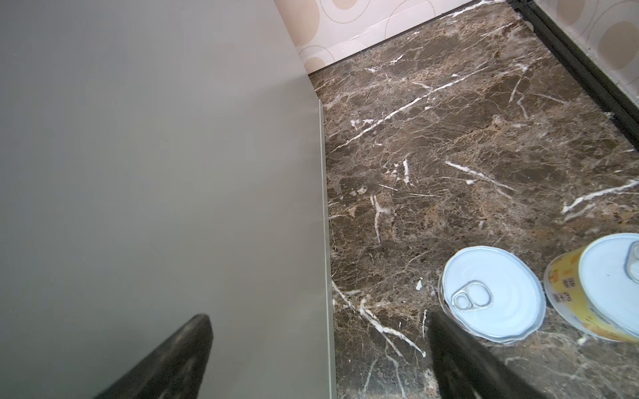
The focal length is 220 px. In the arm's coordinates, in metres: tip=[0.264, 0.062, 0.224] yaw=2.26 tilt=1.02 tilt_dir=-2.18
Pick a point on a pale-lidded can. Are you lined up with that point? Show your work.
Pale-lidded can: at (491, 296)
Going straight down, the gripper lands at: (387, 326)
Gap right in the image ≈ 0.100 m
Gap up in the image ≈ 0.021 m
Image right, in the arm's axes = (cos(yaw), sin(yaw)) = (cos(2.26), sin(2.26)) = (-0.636, 0.772)
Image up, in the arm's axes = (-sin(yaw), cos(yaw)) = (-0.772, -0.636)
Move = gap right * image right + gap up * image up = 0.100 * (-0.636, 0.772) + 0.021 * (-0.772, -0.636) = (-0.080, 0.064) m
Target = tip + move = (0.264, 0.062) + (-0.080, 0.064) = (0.184, 0.126) m
Length of the move = sqrt((-0.080)^2 + 0.064^2) = 0.102 m
Lined up (within 0.02 m)? 0.102 >= 0.02, so no
